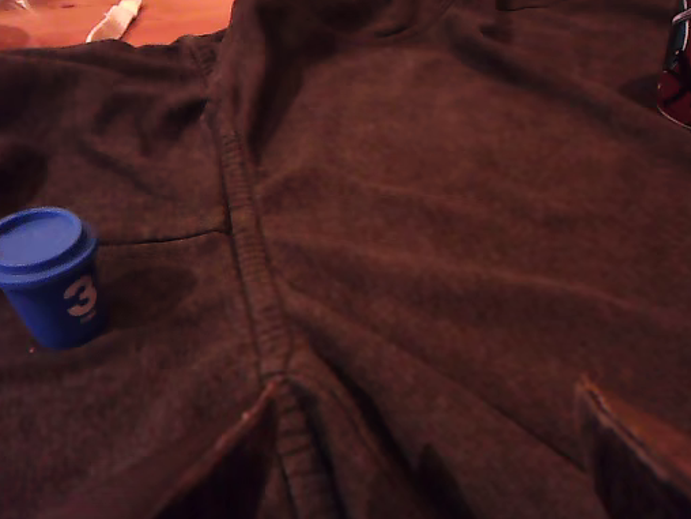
Does hugging the left side of the frame give more or less clearance from the blue capsule @ (x=42, y=274) than hugging the right side?
Answer: less
Which side of the image centre has room free of the blue capsule @ (x=42, y=274), right or left?
Answer: right
